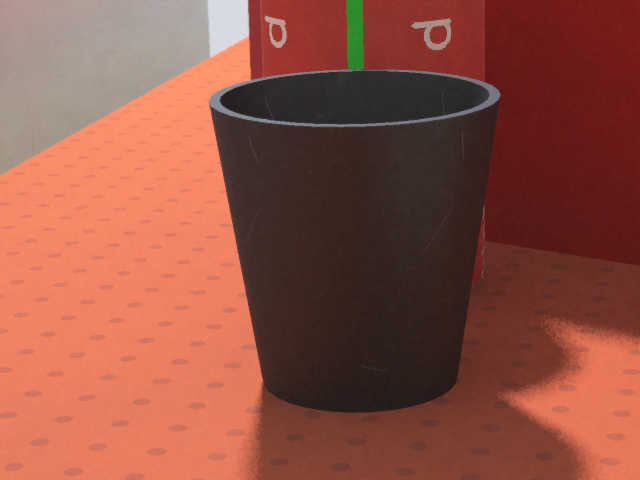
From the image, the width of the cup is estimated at 0.068 m.
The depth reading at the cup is 0.458 m.
